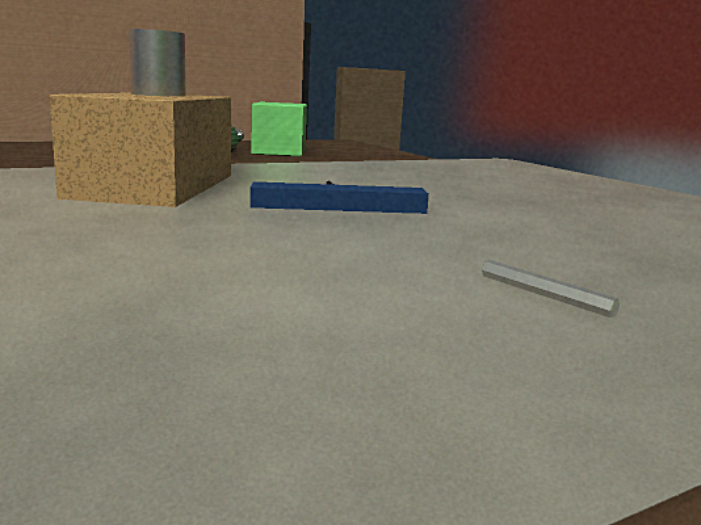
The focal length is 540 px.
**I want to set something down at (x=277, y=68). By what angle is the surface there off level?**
About 90°.

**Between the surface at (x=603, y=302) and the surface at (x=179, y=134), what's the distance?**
About 20.6 cm.

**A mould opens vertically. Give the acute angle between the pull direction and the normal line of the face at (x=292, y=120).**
About 90°.

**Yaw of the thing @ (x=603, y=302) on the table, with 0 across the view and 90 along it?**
About 46°.

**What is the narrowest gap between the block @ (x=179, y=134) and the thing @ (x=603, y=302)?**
About 15.9 cm.

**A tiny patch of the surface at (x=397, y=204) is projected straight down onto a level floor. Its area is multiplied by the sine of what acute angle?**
About 0°.

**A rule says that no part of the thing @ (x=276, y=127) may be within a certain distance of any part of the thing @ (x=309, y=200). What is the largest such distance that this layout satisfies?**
About 19.4 cm.

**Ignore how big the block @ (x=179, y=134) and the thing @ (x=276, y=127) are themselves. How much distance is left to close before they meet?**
About 11.8 cm.

